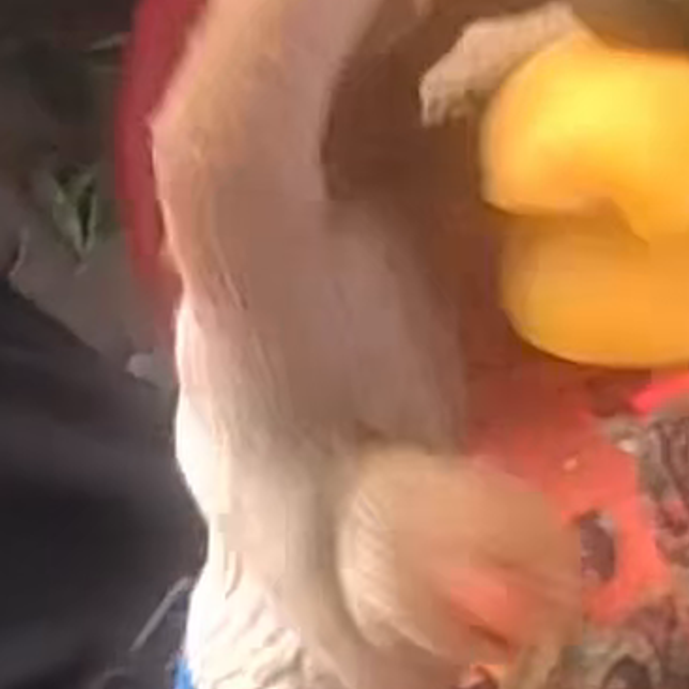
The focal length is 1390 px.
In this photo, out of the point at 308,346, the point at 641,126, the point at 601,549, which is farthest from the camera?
the point at 601,549

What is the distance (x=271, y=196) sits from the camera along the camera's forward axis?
0.209m

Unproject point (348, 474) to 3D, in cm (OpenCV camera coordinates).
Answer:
(0.1, 2.0, 22.4)

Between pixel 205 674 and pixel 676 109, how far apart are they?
147 millimetres

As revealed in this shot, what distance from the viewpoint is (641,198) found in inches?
7.46

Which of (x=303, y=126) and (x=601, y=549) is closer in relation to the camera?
(x=303, y=126)

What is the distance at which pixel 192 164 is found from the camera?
205mm

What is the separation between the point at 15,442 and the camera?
0.419m

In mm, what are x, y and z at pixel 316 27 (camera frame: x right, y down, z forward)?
(-4, -44, 192)

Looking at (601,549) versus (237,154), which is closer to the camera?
(237,154)

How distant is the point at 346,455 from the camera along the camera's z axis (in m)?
0.224

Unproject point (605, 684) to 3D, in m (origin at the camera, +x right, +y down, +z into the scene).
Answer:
(0.067, 0.087, 0.358)

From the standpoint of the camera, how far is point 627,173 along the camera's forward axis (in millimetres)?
189

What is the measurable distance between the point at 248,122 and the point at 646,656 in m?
0.216

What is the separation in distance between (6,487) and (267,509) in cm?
20.9

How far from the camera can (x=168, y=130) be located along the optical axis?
0.204m

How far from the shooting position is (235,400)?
0.227 metres

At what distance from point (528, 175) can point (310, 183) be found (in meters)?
0.036

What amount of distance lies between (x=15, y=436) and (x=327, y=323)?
21.9 centimetres

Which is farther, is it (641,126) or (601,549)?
(601,549)

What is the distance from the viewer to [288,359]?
22.0 cm

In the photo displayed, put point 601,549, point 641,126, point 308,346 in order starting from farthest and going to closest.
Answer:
1. point 601,549
2. point 308,346
3. point 641,126

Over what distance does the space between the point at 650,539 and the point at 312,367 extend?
8.05 inches
